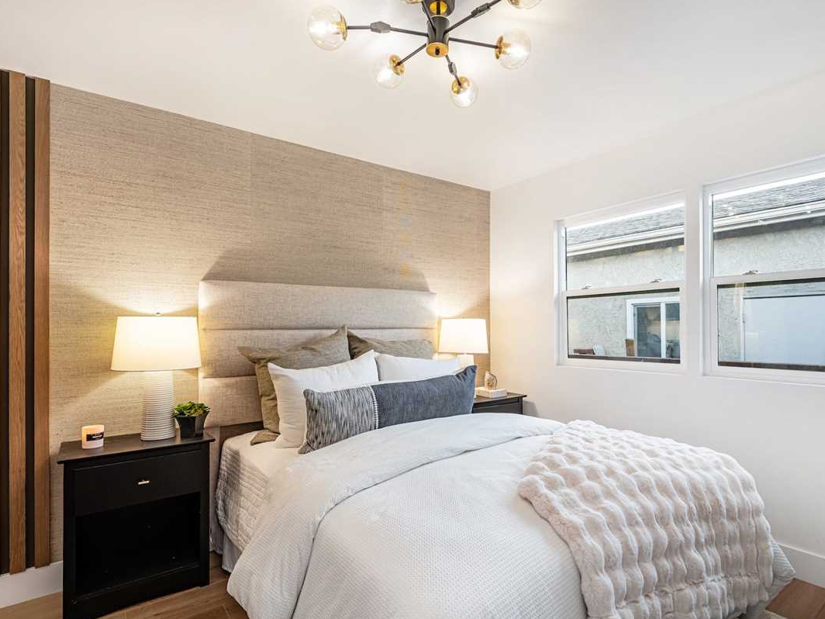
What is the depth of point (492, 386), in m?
3.564
